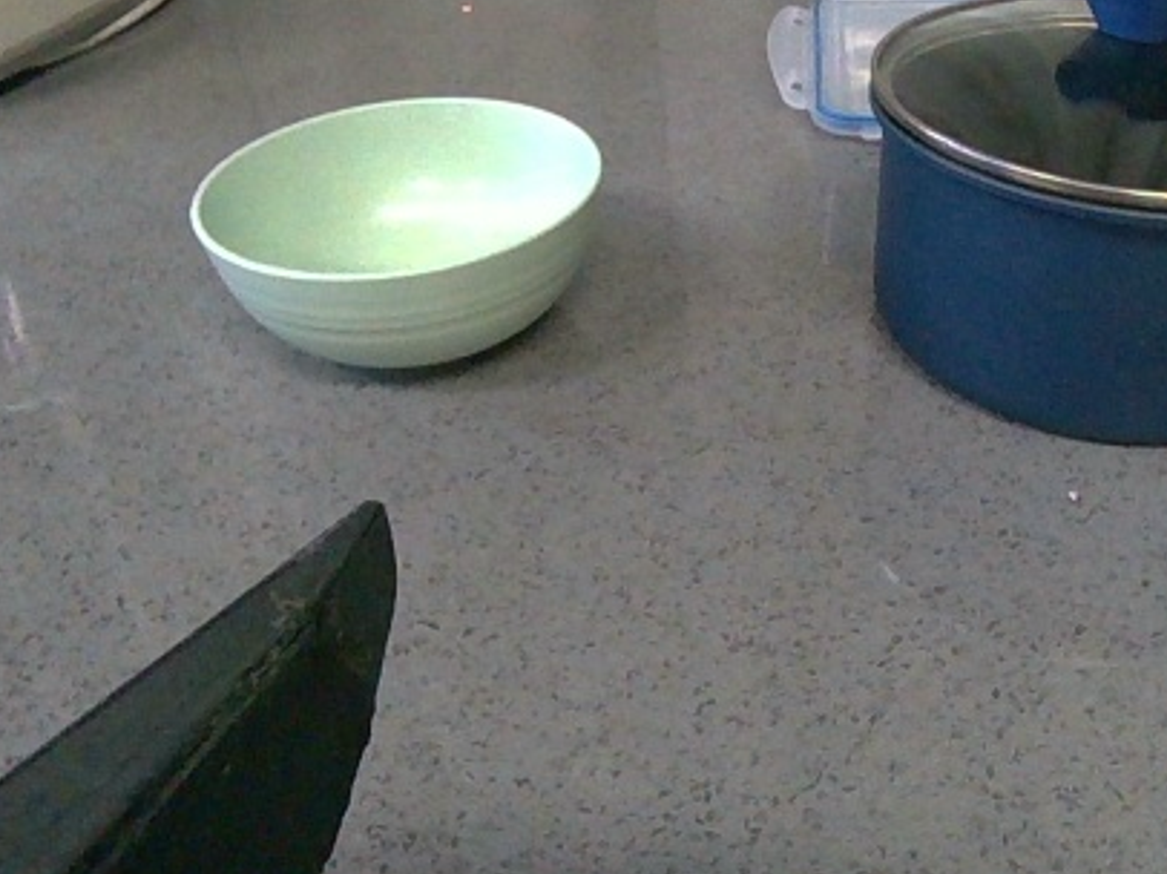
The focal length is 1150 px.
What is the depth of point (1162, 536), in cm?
31.8
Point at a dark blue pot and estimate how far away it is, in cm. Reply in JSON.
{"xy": [1139, 251], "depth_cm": 30.9}
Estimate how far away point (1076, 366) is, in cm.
33.7
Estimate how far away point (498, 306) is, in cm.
35.9
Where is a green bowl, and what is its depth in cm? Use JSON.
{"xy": [398, 225], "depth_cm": 44.2}
